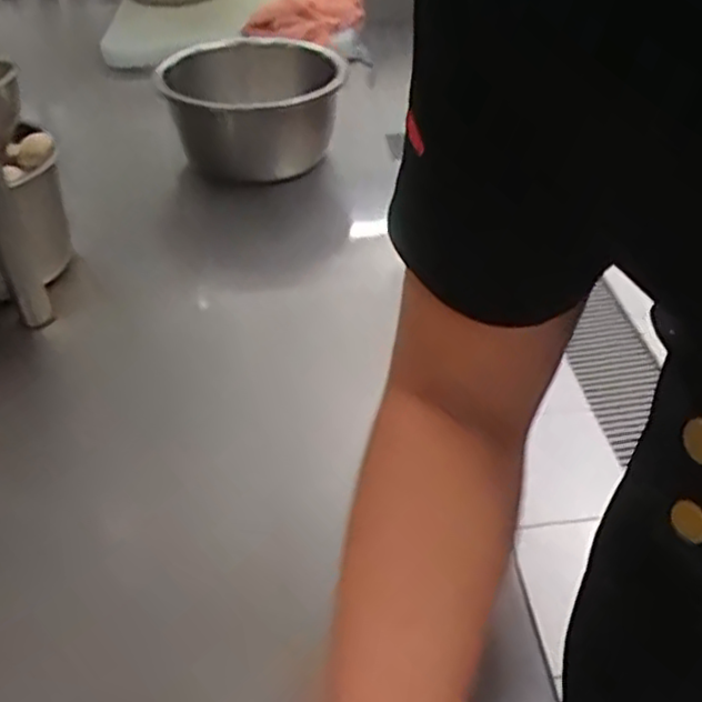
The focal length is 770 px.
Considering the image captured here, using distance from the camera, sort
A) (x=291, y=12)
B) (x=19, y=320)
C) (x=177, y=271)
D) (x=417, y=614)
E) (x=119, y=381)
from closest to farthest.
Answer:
(x=417, y=614) → (x=19, y=320) → (x=119, y=381) → (x=177, y=271) → (x=291, y=12)

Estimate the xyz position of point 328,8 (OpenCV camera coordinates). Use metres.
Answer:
(-0.031, -0.469, 1.061)

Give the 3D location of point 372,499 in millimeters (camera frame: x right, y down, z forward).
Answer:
(11, 75, 387)

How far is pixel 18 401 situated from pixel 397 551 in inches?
14.49

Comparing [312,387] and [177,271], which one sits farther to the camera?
[312,387]

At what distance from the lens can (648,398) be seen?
1.943 feet

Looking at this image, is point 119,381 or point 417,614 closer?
point 417,614

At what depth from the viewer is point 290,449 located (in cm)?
84.1

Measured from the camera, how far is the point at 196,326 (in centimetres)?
77.5

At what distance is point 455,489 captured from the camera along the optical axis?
0.363 meters

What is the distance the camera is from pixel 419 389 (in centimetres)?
39.4

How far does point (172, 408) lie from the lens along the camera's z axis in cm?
73.7

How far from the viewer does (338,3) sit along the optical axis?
3.571 ft

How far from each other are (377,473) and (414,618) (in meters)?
0.084

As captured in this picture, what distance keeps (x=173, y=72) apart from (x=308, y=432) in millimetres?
405

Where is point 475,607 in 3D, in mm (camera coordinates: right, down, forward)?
(57, 117, 352)

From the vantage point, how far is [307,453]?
854 millimetres

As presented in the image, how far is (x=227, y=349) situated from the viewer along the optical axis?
80.2cm

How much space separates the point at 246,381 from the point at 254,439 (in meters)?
0.062

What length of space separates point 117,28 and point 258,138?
45.0 cm

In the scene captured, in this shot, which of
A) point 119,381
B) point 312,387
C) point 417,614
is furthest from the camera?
point 312,387

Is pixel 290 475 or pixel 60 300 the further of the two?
pixel 290 475

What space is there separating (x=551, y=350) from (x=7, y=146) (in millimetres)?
450
